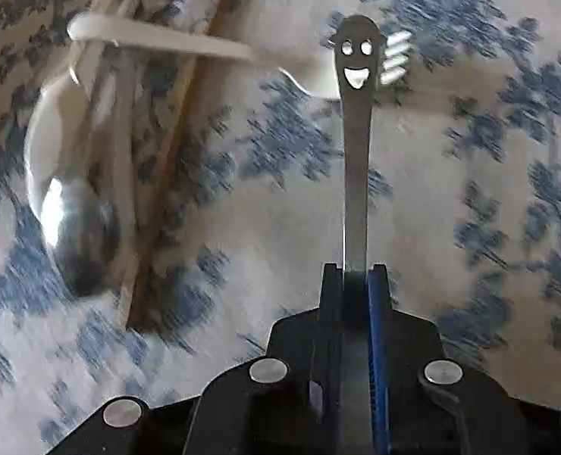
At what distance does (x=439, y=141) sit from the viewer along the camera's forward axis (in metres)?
0.157

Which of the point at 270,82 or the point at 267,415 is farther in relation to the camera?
the point at 270,82

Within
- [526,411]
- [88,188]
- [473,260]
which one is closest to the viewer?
[526,411]

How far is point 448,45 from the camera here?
6.72 inches

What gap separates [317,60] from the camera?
6.93 inches

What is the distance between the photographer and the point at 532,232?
0.463 ft

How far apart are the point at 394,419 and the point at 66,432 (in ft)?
0.403

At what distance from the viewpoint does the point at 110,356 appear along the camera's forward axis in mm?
148

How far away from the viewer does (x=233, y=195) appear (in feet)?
0.530

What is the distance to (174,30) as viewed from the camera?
193 millimetres

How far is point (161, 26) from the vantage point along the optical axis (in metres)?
0.195

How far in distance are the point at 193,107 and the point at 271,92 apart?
0.031m

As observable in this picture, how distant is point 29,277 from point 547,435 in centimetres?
17.3

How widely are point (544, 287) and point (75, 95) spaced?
0.187 metres

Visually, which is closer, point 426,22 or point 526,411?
point 526,411

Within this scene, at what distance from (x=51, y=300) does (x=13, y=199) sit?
0.165ft

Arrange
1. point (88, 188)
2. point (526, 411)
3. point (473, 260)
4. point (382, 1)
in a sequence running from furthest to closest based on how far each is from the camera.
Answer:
point (382, 1)
point (88, 188)
point (473, 260)
point (526, 411)

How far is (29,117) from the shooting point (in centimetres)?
18.9

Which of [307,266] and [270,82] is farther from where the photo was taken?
[270,82]

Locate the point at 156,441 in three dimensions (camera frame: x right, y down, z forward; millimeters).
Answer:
(-23, 39, 76)

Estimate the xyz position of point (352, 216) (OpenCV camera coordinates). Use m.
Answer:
(0.021, -0.003, 0.135)

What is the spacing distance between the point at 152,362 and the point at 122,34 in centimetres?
13.7

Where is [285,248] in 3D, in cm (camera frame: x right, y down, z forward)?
(0.2, 0.7, 15.2)
